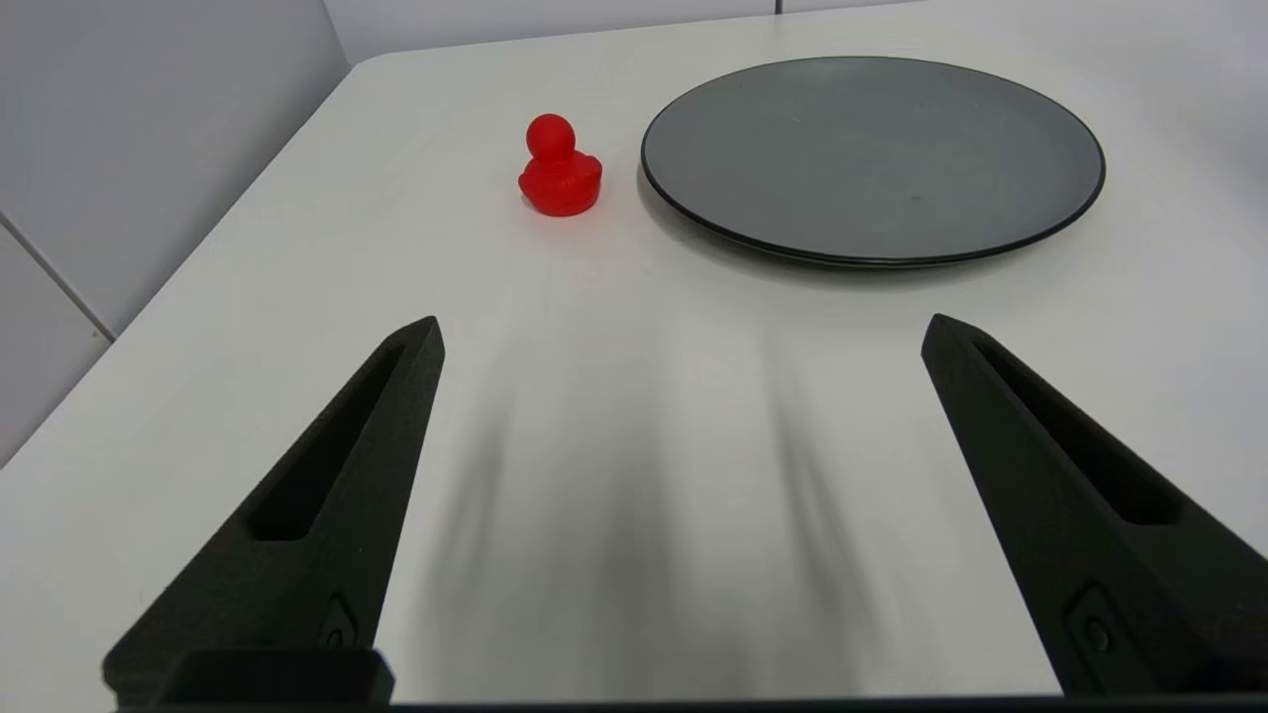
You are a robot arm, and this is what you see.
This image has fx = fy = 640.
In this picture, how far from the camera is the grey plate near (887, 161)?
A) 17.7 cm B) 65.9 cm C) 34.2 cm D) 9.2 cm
C)
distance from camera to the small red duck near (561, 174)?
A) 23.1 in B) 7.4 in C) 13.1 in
C)
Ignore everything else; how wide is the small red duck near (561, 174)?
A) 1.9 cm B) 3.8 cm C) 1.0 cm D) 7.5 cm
B)
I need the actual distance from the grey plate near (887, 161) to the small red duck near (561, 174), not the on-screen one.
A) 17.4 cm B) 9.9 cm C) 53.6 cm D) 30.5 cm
A)
